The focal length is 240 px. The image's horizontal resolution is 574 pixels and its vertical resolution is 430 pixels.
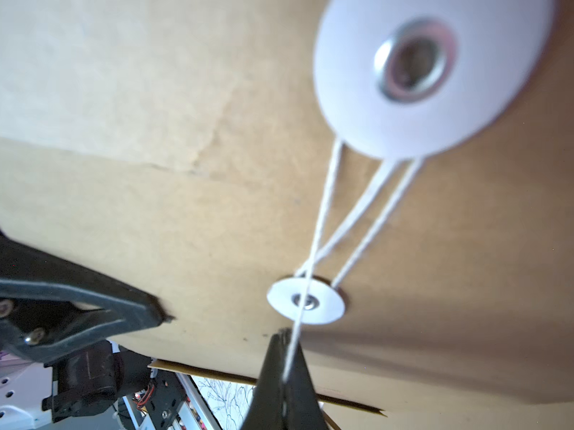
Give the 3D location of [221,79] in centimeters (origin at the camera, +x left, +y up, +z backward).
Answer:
(1.0, 2.0, -3.7)

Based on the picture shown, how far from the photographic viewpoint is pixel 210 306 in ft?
0.312

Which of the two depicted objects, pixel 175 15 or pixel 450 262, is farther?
pixel 450 262

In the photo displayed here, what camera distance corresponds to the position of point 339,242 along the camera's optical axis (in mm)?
56

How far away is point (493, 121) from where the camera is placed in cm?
3.7

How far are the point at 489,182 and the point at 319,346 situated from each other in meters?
0.089

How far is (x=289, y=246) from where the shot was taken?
6.0 cm

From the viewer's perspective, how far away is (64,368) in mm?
327

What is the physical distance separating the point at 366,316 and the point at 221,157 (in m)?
0.066

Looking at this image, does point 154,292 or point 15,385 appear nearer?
point 154,292

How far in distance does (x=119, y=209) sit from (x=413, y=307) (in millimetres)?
85

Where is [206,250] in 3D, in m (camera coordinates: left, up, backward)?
(0.023, -0.009, -0.068)

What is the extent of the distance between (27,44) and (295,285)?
0.229 feet

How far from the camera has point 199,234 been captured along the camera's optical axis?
6.3 cm

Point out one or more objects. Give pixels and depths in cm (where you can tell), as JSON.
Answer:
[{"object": "small disc", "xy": [306, 299], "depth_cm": 7.1}, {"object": "paper", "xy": [130, 185], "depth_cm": 5.4}, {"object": "large disc", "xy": [428, 74]}, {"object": "white string", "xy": [321, 208]}]

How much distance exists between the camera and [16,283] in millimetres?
86

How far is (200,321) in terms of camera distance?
0.359 ft

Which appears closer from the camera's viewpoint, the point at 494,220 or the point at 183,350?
the point at 494,220
